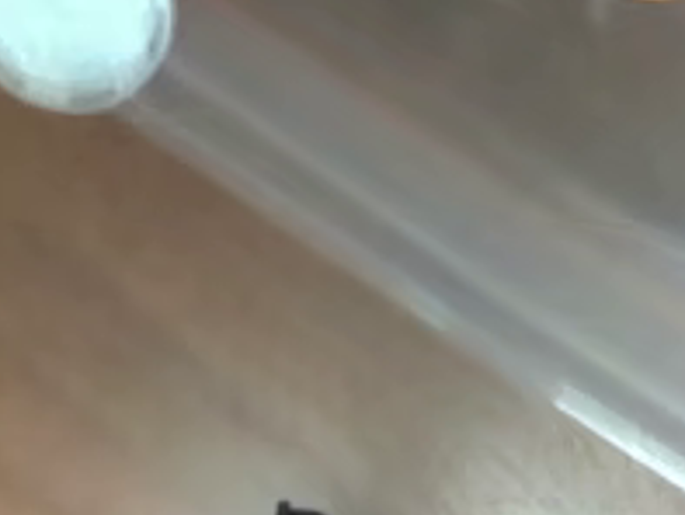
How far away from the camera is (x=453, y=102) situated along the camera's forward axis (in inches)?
12.51

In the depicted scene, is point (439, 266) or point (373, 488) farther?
point (373, 488)

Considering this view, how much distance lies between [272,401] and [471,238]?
80 millimetres

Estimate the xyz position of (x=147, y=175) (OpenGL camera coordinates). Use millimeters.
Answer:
(-58, 24, -326)

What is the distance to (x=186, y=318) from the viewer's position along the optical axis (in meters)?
0.344

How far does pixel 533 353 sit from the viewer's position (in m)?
0.347

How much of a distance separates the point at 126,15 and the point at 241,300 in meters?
0.181

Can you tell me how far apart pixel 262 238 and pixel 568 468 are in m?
0.118

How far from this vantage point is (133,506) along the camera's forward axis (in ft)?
1.217

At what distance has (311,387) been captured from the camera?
0.353m

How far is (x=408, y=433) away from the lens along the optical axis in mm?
358

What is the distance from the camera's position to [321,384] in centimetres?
35.3

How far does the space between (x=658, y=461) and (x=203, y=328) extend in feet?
0.466

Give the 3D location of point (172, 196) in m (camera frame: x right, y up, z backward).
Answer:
(-0.051, 0.018, -0.329)

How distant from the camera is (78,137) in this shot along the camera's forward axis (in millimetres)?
322

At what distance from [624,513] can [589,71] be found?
140 millimetres

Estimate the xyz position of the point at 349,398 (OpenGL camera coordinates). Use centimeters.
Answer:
(0.1, -4.3, -35.4)

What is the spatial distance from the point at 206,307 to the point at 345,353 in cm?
4.4

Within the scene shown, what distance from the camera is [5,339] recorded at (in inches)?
13.69
